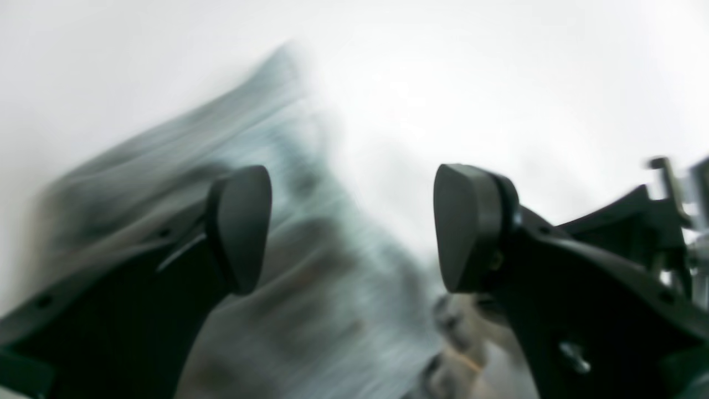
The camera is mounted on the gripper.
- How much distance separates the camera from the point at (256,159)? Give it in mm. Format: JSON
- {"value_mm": 212}
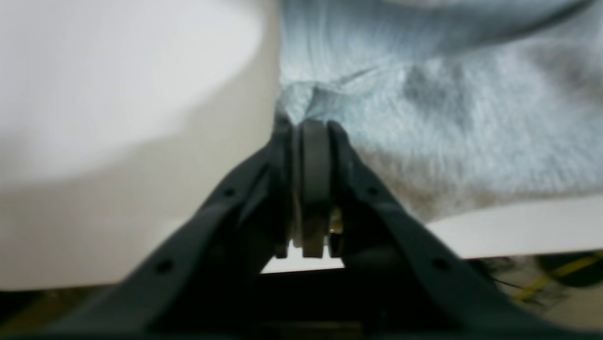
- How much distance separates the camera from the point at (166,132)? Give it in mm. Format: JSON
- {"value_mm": 170}
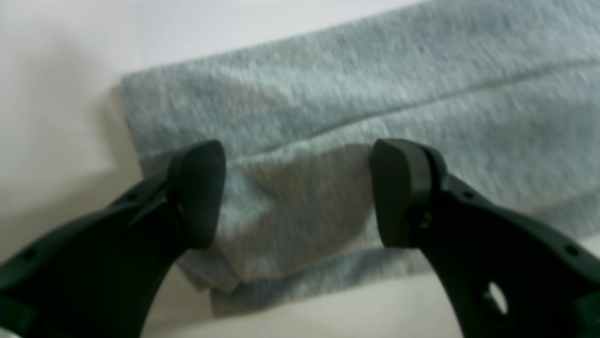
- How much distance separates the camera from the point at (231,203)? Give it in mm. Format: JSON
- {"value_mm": 120}
